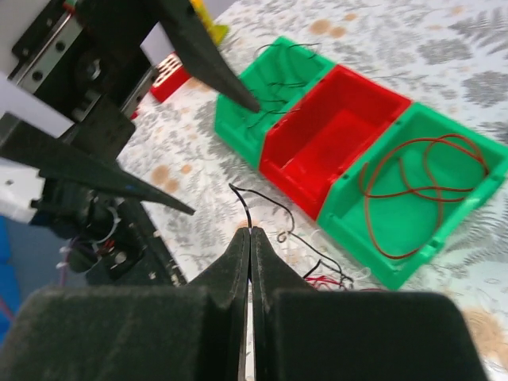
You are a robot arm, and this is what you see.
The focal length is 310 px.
Question: Which one is closer up, the red bin near (333, 135) or the green bin near (421, 191)?
Answer: the green bin

Question: how long the red bin near (333, 135) is? No need to be exact. Write numbers in words.
Answer: eighteen centimetres

